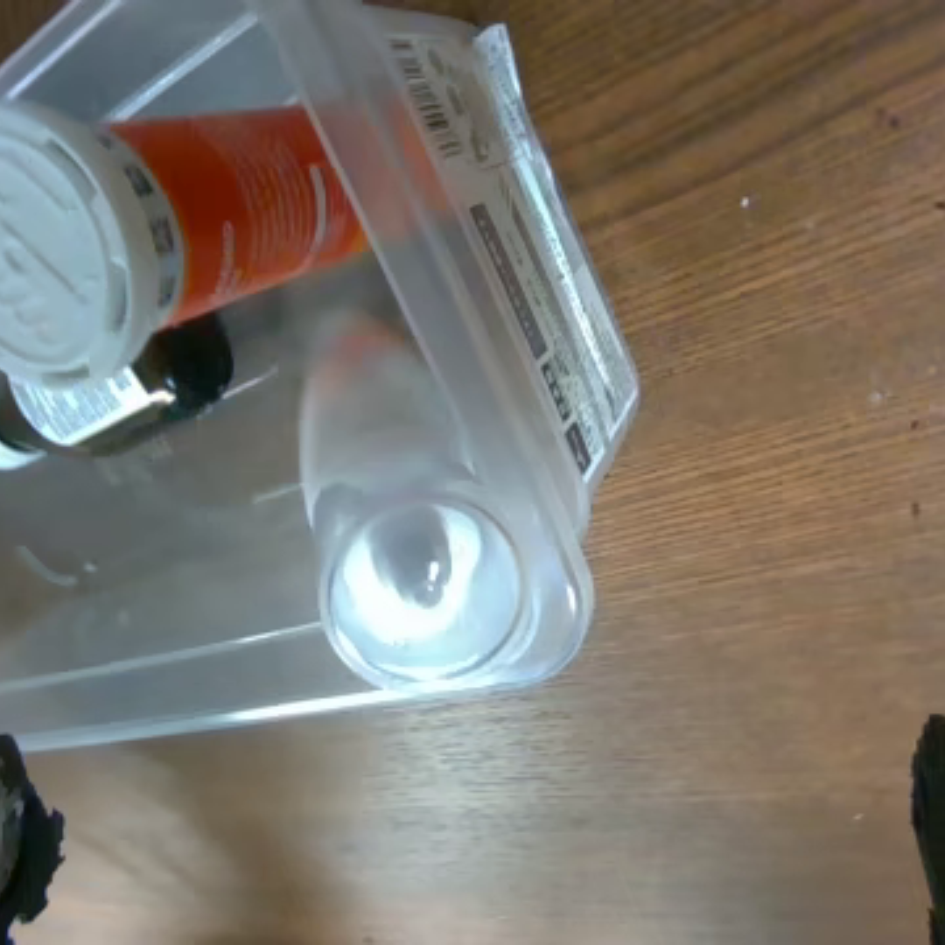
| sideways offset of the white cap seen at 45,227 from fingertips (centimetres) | left by 5 |
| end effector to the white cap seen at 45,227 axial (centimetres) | 3 |
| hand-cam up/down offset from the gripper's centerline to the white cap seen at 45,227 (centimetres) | up by 6 |
